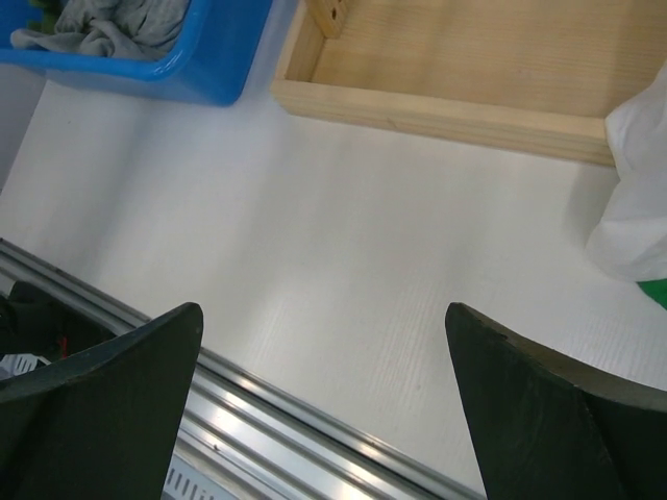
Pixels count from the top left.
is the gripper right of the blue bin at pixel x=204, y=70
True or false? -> True.
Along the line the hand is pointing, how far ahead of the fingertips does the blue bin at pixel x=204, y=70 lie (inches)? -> About 13.2 in.
